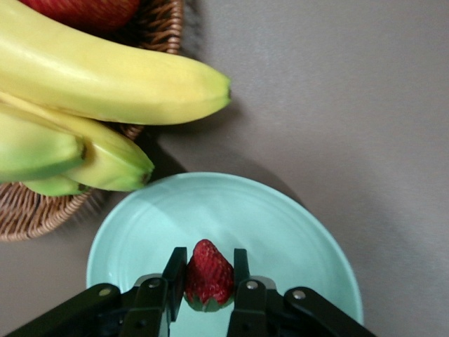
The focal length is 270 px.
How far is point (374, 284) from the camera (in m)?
0.193
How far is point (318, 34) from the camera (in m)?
0.175
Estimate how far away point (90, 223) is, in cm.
23.3
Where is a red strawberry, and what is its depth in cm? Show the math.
Position in the image: (208, 276)
Endpoints: (207, 311), (214, 245)
Size in the image = √((214 − 207)² + (311 − 245)²) = 66 px
Actual size ≈ 3.3 cm
Distance from the camera = focal length × actual size / size in the image = 270 × 3.3 / 66 = 13.5 cm
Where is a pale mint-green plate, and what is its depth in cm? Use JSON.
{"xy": [280, 232], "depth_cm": 19.6}
